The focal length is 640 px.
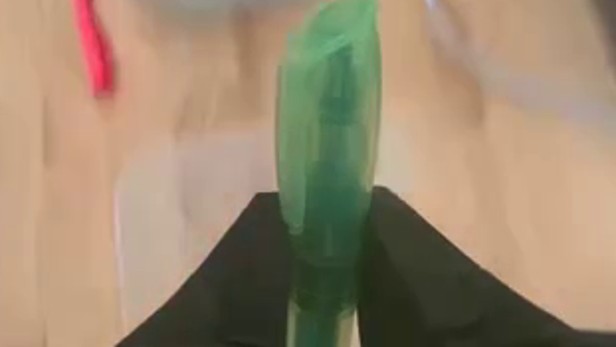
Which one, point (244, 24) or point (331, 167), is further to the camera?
point (244, 24)

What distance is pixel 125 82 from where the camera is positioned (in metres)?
0.415

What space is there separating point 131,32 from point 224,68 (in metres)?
0.074

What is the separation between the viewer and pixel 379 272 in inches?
3.16

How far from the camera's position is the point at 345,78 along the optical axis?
0.287 ft

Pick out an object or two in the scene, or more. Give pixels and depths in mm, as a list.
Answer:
- green marker (327,145): 90 mm

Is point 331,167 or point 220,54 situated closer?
point 331,167

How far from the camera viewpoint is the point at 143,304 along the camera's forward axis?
38.1 centimetres

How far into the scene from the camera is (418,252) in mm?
83

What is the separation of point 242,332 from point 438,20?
1.170 feet

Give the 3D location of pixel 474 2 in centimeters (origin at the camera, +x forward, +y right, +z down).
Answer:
(39.0, 10.0, -10.4)

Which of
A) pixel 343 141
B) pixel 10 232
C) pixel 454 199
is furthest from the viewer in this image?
pixel 10 232

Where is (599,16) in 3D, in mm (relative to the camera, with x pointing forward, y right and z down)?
(377, 167, -91)

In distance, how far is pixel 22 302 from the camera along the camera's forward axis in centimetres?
39.3

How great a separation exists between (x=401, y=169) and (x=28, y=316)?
0.243 metres

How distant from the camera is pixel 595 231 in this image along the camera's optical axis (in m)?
0.353

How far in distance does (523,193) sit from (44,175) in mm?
294

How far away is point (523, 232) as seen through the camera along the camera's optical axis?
35.8 cm
